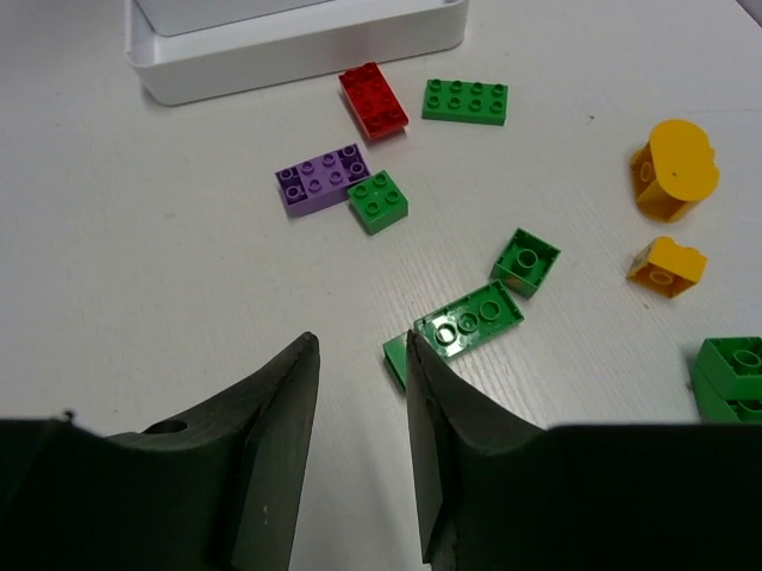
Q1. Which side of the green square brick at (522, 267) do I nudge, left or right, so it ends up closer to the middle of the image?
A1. Right

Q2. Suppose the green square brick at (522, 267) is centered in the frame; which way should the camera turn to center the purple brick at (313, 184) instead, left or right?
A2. Left

